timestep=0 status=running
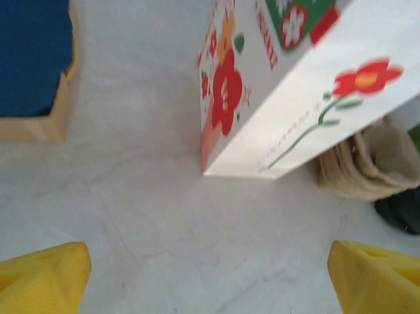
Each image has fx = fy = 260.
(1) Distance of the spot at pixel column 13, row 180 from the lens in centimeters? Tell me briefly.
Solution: Maybe 27.5 cm.
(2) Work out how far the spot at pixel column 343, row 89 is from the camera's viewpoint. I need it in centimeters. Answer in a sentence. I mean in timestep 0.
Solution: Its depth is about 17.9 cm.
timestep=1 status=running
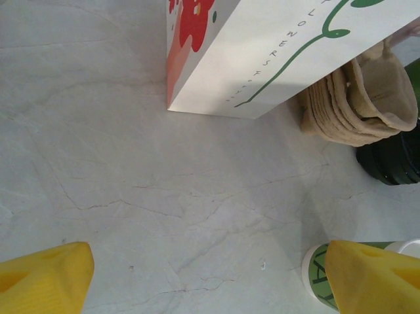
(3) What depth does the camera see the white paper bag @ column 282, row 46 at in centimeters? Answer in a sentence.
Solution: The white paper bag @ column 282, row 46 sits about 17.5 cm away.
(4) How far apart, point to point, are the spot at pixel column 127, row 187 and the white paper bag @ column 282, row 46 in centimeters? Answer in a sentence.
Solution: I'd say 17.5 cm.
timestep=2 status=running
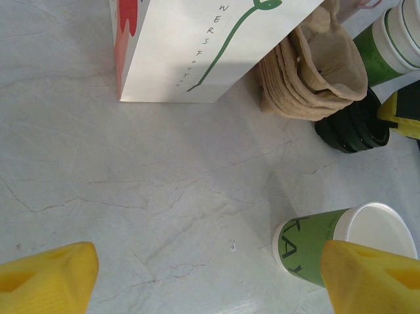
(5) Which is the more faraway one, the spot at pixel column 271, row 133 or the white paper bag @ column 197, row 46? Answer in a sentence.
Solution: The spot at pixel column 271, row 133 is the farther one.
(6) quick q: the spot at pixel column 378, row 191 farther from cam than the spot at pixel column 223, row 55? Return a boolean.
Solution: true
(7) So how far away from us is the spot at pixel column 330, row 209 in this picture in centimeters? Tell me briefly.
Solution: Roughly 34.6 cm.
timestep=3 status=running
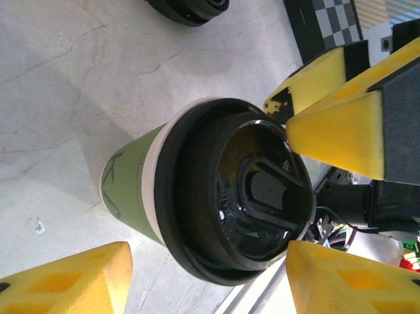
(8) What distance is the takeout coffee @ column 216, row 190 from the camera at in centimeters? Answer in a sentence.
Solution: I'd estimate 9.7 cm.
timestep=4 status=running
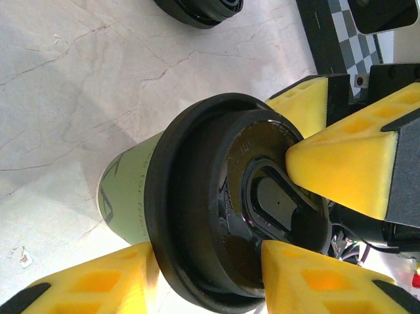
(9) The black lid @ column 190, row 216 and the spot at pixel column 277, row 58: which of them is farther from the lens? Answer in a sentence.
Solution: It's the spot at pixel column 277, row 58.
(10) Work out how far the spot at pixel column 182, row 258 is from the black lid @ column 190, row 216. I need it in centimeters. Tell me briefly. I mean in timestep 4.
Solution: About 1.5 cm, straight-line.
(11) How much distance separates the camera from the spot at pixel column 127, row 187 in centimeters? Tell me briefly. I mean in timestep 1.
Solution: Around 24.0 cm.
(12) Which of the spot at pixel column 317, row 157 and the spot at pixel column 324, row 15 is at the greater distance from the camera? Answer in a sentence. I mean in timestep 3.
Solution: The spot at pixel column 324, row 15 sits farther back.
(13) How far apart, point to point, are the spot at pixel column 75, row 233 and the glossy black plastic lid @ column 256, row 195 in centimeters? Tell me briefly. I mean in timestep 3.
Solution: Roughly 13.9 cm.
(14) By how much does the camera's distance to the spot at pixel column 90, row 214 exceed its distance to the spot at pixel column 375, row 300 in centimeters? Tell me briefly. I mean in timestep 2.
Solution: Close to 16.3 cm.
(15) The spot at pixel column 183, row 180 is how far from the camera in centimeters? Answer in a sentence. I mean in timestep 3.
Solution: I'd estimate 10.3 cm.
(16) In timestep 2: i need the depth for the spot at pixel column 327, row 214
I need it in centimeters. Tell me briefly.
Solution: Somewhere near 24.6 cm.
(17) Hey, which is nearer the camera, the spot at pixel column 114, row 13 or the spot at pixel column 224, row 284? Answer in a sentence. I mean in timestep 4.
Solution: The spot at pixel column 224, row 284 is the nearer one.
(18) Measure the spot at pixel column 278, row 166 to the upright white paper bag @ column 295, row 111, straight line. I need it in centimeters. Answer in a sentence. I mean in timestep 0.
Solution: It comes to 11.3 cm.
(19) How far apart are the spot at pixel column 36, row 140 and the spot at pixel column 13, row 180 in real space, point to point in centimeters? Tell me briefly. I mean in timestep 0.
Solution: About 4.9 cm apart.
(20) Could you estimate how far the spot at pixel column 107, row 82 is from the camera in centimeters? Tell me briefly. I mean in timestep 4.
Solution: 18.3 cm, roughly.
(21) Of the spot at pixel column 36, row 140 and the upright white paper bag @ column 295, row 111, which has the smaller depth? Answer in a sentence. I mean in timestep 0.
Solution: The upright white paper bag @ column 295, row 111 is the nearer one.
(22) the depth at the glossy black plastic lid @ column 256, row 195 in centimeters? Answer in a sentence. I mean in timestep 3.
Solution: The camera is 11.2 cm from the glossy black plastic lid @ column 256, row 195.
